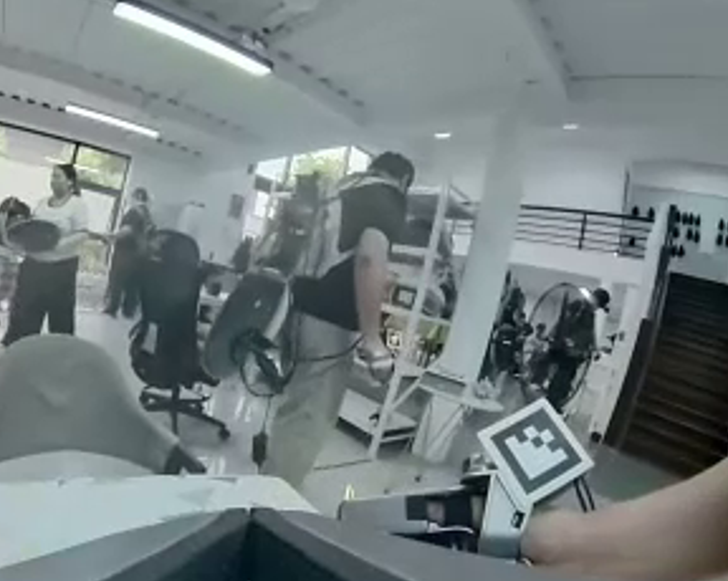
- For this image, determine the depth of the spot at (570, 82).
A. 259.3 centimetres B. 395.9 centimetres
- A
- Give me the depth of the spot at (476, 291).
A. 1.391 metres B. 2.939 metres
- B
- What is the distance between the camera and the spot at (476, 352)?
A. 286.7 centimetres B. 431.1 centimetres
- A
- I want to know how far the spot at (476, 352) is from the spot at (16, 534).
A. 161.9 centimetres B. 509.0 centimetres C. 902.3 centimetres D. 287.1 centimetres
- D
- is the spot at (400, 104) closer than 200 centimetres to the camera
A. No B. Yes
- A
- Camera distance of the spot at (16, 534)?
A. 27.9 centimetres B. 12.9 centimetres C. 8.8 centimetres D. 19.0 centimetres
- A
